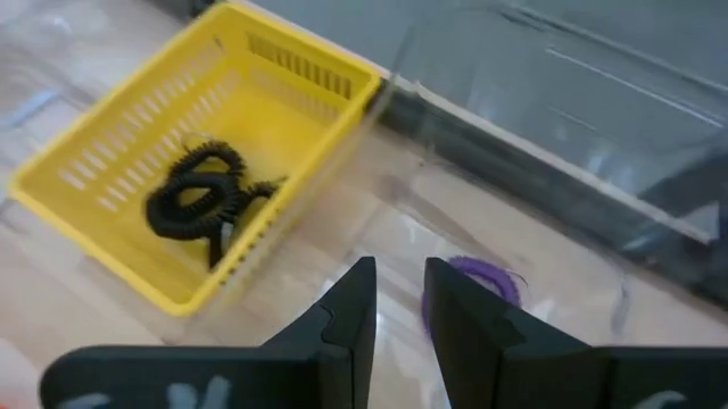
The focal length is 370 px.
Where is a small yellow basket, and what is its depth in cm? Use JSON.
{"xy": [246, 83], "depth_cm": 25.1}
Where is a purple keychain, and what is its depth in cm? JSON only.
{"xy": [473, 265], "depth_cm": 20.3}
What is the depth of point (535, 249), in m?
0.21
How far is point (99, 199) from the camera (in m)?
0.20
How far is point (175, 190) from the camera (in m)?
0.21
